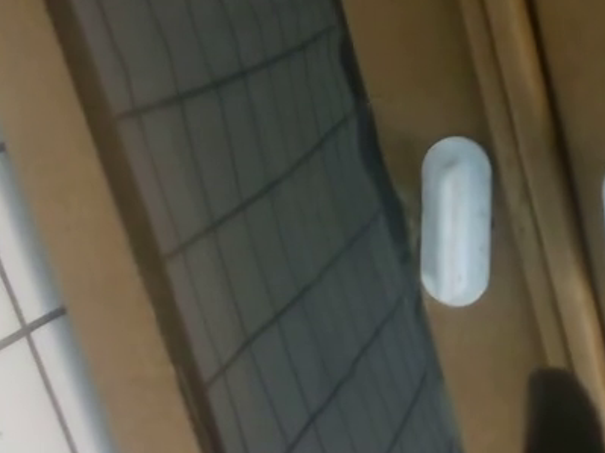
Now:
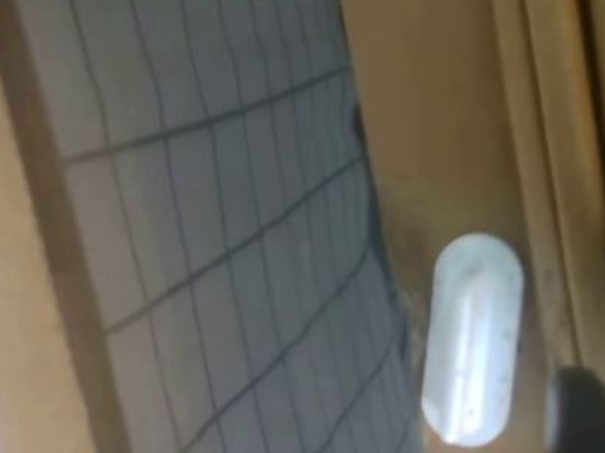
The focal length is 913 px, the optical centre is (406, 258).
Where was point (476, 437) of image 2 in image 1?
[465, 297]
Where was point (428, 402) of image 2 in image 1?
[425, 275]
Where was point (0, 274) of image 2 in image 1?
[75, 208]
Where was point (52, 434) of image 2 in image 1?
[127, 335]
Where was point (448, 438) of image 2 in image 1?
[443, 300]
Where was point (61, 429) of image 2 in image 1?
[134, 330]
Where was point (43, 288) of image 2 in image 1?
[110, 216]
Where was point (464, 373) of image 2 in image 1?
[451, 246]
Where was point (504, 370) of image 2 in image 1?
[481, 242]
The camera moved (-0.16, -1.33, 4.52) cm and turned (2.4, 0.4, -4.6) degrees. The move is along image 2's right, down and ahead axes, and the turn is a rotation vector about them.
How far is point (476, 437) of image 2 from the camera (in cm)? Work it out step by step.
Same point in image 1: (465, 297)
Lens distortion: small
Corrected for the turn = (465, 297) rotated by (-2.4, -0.4, 4.6) degrees = (454, 340)
Disparity in y = 340 − 437 = -97 px
Pixels from centre = 340 − 258 = 82 px
Depth = (focal length × move down − pixels from centre × move ahead) ÷ disparity = (913 × (-1.33) − 82 × 4.52) ÷ (-97) = (-1214.29 − 370.64) ÷ (-97) = -1584.93 ÷ (-97) = 16.3 cm
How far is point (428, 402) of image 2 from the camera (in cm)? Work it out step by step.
Same point in image 1: (425, 275)
Lens distortion: small
Corrected for the turn = (425, 275) rotated by (-2.4, -0.4, 4.6) degrees = (416, 314)
Disparity in y = 314 − 402 = -88 px
Pixels from centre = 314 − 258 = 56 px
Depth = (focal length × move down − pixels from centre × move ahead) ÷ disparity = (913 × (-1.33) − 56 × 4.52) ÷ (-88) = (-1214.29 − 253.12) ÷ (-88) = -1467.41 ÷ (-88) = 16.7 cm
